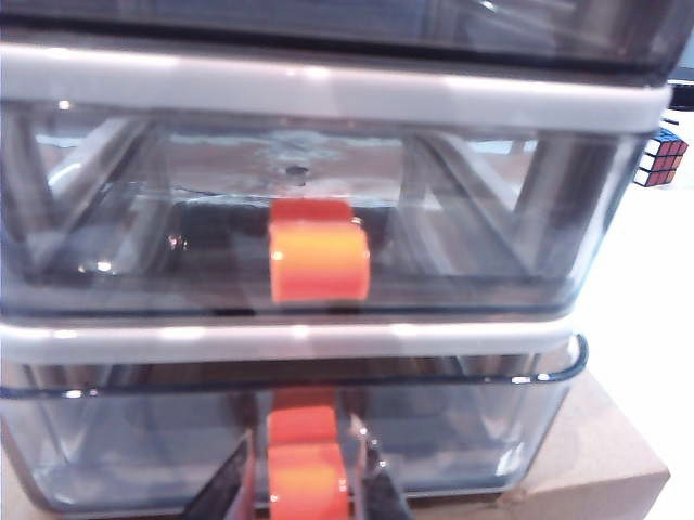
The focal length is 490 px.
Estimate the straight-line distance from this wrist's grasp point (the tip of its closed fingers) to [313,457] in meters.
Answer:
0.014

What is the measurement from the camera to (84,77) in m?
0.078

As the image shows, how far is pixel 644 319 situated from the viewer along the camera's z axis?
1.287ft

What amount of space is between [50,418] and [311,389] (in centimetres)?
6.0

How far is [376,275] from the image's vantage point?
4.31 inches

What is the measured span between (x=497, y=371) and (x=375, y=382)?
0.033 m

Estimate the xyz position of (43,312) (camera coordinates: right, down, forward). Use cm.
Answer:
(-6.5, 1.1, 10.3)

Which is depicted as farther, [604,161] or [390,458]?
[390,458]

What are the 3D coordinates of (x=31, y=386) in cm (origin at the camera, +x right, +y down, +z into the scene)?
(-7.3, 2.8, 11.1)

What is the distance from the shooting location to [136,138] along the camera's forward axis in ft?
0.288

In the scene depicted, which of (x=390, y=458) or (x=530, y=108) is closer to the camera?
(x=530, y=108)

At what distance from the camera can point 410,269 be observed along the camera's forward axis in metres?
0.110

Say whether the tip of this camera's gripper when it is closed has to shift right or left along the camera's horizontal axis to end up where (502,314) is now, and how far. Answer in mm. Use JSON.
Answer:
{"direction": "right", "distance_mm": 45}

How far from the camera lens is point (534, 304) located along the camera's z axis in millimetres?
119

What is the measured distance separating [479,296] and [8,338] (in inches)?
3.99

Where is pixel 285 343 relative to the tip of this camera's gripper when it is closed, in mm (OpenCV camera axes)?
(-6, -20, 14)

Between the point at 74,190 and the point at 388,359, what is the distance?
0.077m

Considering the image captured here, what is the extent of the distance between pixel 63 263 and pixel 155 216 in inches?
0.88

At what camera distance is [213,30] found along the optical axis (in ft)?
0.257

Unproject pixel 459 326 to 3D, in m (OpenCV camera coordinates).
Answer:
(0.024, 0.015, 0.116)

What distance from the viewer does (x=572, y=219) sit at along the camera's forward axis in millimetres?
108

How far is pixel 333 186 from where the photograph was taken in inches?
3.85

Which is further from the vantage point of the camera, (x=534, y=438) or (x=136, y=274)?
(x=534, y=438)

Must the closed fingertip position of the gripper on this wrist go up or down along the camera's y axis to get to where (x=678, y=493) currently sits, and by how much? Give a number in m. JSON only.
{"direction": "down", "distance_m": 0.082}

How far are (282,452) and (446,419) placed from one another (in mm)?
43
